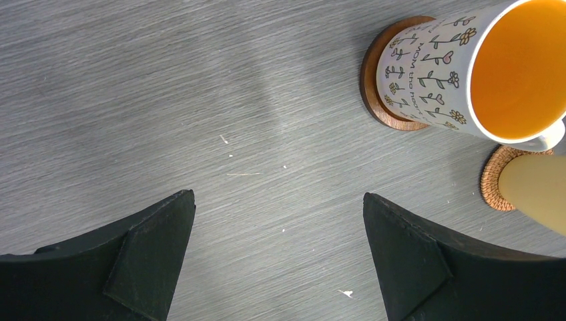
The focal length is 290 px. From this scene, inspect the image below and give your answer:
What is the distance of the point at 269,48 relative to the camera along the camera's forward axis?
0.263 metres

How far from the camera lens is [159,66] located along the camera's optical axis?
9.89 inches

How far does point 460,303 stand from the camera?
0.226 feet

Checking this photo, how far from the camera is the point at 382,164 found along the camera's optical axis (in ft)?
1.044

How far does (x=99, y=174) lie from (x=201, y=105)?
4.55 inches

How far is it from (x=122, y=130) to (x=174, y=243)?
0.181 meters

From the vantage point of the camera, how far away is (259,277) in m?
0.331

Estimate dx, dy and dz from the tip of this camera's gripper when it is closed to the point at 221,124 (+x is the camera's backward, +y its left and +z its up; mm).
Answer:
(-126, 56, 54)

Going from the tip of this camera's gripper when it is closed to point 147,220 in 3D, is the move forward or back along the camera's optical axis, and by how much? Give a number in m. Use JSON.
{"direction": "back", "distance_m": 0.049}

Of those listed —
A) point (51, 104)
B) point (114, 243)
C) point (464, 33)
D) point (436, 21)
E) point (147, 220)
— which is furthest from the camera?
point (51, 104)

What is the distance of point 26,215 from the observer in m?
0.266

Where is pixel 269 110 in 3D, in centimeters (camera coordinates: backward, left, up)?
(-28.0, 1.2, 5.0)

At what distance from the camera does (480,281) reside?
6.2 cm

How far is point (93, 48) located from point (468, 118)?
289mm

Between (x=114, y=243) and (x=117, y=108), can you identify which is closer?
(x=114, y=243)

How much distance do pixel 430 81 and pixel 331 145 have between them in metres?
0.121

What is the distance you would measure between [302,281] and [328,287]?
0.115 feet

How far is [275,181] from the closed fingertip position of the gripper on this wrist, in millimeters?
152

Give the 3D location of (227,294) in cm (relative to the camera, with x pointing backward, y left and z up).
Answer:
(-33.1, 6.3, -15.2)

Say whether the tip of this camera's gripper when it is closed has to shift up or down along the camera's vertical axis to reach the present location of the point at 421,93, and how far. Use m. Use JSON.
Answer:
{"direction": "up", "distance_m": 0.069}

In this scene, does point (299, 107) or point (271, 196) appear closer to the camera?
point (299, 107)

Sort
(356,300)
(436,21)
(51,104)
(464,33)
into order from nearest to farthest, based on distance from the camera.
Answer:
(464,33)
(436,21)
(51,104)
(356,300)

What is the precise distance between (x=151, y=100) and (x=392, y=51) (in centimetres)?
21.7

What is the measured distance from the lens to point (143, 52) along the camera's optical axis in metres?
0.246

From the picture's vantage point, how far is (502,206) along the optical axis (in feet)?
1.174

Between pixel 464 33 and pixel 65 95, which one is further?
pixel 65 95

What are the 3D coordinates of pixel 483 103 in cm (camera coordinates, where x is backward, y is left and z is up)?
(-23.2, -16.3, 4.8)
